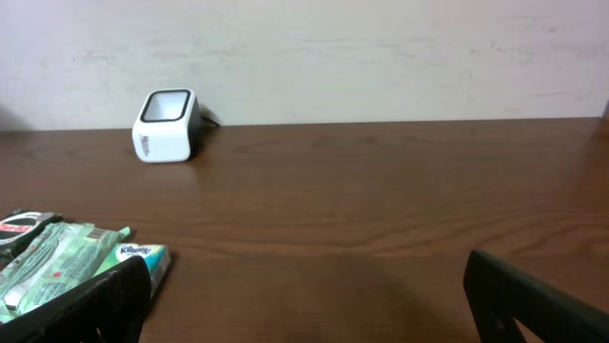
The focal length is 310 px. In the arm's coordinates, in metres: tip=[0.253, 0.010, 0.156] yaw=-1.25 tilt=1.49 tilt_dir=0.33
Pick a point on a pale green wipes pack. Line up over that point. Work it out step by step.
Pale green wipes pack: at (64, 255)
Spot straight below the gripper: below the image
Error right in the image: about -0.231 m
Error up in the image: about 0.143 m
Image right, in the arm's axes = (cos(yaw), sin(yaw)) = (cos(-1.25), sin(-1.25)) = (0.315, -0.949)
Image up, in the arm's axes = (-sin(yaw), cos(yaw)) = (0.949, 0.315)
Move = error right * image right + error up * image up = -0.231 * (0.315, -0.949) + 0.143 * (0.949, 0.315) = (0.063, 0.264) m
Goal = tip + move = (0.253, 0.010) + (0.063, 0.264) = (0.316, 0.274) m
Distance to move = sqrt(0.063^2 + 0.264^2) = 0.271 m
Lined up before moving (within 0.02 m)? 0.271 >= 0.02, so no
